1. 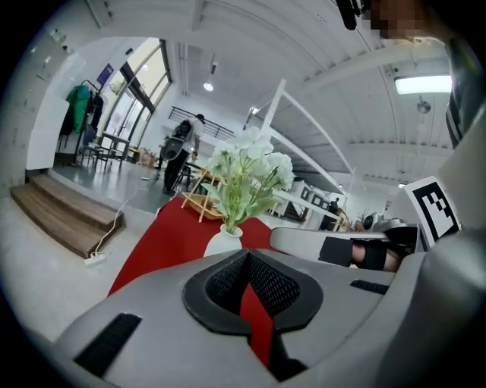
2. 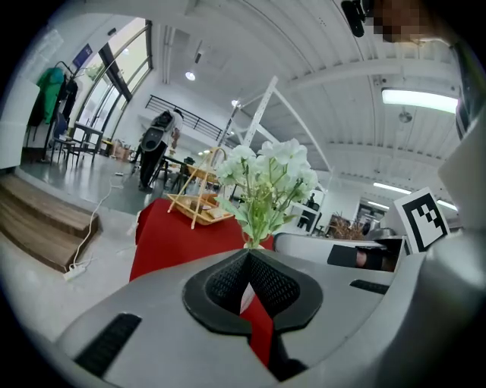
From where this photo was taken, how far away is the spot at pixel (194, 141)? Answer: 5.263 metres.
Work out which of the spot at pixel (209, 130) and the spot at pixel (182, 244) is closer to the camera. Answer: The spot at pixel (182, 244).
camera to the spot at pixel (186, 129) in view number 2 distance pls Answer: 4.815 metres.
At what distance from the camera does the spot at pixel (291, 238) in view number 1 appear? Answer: 0.087 metres.
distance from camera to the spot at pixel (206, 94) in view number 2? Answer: 4.608 metres.
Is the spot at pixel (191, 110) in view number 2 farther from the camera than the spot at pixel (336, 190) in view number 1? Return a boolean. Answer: True
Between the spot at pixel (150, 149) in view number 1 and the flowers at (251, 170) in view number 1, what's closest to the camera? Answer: The flowers at (251, 170) in view number 1.
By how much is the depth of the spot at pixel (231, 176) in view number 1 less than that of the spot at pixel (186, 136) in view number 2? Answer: 4.837 metres.
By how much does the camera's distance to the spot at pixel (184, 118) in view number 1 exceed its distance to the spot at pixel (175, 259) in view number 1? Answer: 4.716 metres.
